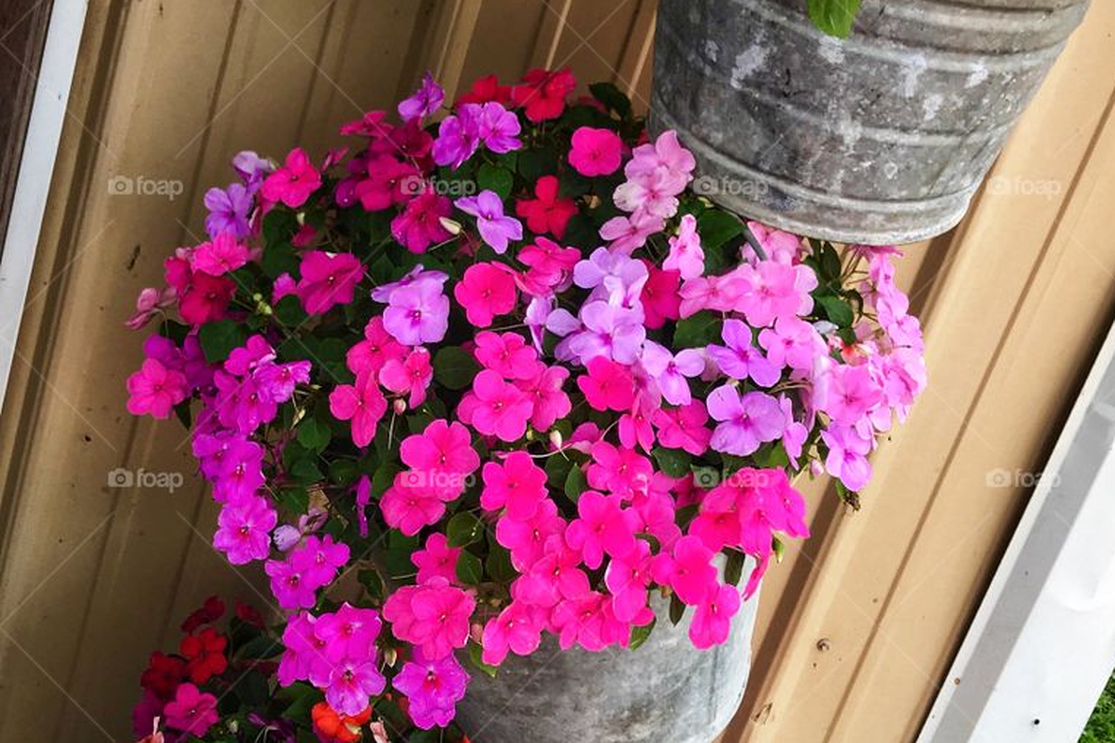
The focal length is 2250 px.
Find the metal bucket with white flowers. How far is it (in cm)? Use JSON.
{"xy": [864, 85], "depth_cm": 136.3}
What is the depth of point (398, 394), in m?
1.449
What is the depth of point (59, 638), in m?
1.949
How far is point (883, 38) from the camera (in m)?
1.352
